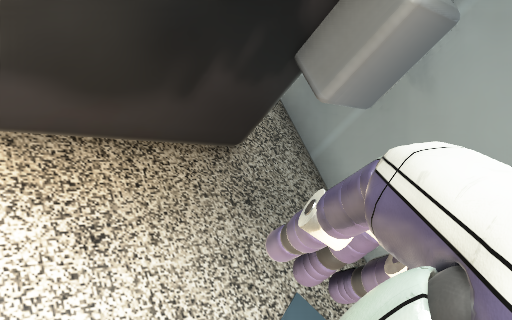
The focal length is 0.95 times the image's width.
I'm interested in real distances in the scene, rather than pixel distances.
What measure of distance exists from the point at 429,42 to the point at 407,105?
0.439 ft

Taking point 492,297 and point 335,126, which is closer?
point 492,297

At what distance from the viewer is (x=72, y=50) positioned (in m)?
0.370

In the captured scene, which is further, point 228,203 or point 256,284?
point 228,203

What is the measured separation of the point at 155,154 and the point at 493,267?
0.466 metres

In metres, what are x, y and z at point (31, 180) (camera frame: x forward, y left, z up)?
(0.414, 0.190, -0.017)

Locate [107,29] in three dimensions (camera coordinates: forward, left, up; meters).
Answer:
(0.367, 0.111, 0.098)

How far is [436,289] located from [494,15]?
49.1 centimetres

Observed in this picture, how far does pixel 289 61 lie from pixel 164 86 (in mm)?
126

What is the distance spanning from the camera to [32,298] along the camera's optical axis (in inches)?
13.99

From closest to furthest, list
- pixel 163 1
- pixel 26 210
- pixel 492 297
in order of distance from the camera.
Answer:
pixel 492 297, pixel 163 1, pixel 26 210

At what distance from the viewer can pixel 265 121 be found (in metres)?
0.671

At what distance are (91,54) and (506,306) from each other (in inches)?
14.52

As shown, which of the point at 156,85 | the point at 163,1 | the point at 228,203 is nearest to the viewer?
the point at 163,1

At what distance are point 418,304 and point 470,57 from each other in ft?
1.612

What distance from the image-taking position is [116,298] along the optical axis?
1.285 ft

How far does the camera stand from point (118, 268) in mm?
409

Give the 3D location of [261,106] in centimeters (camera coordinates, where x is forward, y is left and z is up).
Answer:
(52.8, -0.6, 5.8)

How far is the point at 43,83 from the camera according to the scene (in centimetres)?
38.6

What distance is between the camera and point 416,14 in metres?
0.395

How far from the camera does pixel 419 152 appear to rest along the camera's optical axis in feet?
0.376

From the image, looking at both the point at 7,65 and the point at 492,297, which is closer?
the point at 492,297

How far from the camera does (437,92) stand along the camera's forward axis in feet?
1.756
